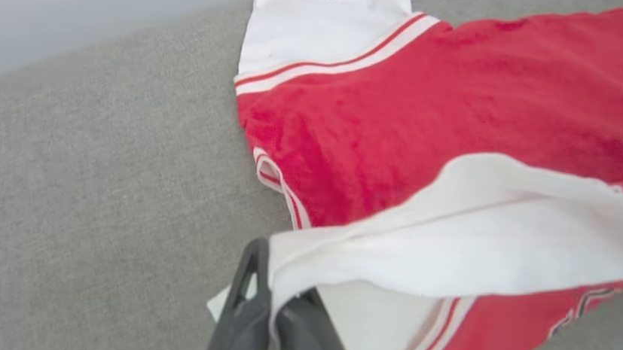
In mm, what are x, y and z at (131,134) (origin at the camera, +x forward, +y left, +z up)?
(269, 137, 31)

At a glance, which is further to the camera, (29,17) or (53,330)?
(29,17)

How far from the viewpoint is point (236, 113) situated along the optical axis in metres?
0.276

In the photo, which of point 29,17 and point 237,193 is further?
point 29,17

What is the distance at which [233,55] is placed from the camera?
30.0 cm

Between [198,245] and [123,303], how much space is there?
59 millimetres

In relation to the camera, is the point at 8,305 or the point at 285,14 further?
the point at 285,14

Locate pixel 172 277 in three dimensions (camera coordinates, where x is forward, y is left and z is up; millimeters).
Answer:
(227, 90, -66)

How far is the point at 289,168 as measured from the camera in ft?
0.820

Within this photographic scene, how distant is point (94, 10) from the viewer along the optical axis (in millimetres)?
387

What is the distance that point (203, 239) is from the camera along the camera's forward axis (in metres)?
0.237

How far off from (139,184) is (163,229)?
4.0 centimetres

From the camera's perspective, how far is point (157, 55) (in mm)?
301

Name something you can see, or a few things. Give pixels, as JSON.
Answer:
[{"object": "white cloth", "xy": [472, 233]}]

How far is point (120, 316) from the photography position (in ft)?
0.712

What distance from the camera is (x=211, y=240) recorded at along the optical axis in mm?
237

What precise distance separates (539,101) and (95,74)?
0.346m

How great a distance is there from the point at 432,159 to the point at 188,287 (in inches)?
7.20
